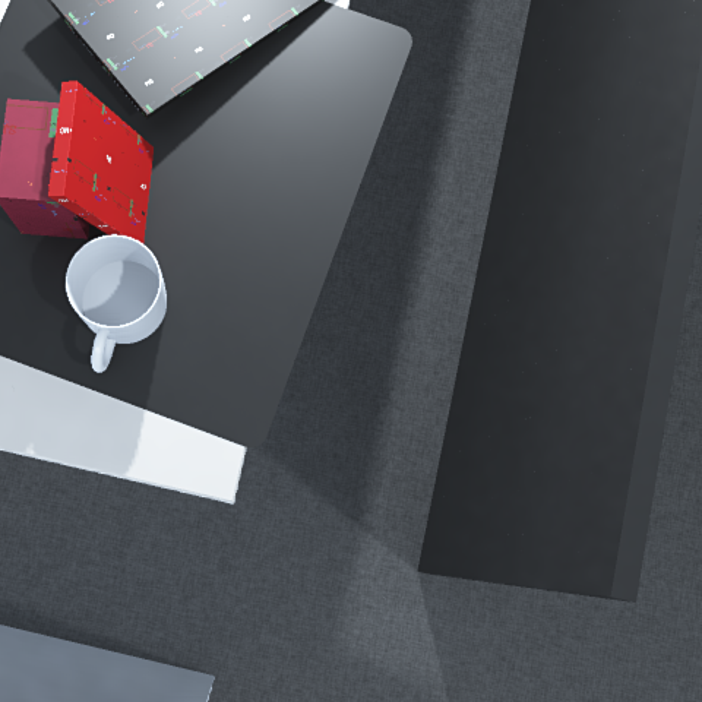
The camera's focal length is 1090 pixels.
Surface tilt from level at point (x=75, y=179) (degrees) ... 70
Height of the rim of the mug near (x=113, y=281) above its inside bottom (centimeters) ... 8
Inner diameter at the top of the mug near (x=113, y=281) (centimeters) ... 8
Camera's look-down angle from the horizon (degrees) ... 78
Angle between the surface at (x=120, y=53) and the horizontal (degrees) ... 9
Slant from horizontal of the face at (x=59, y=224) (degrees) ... 90
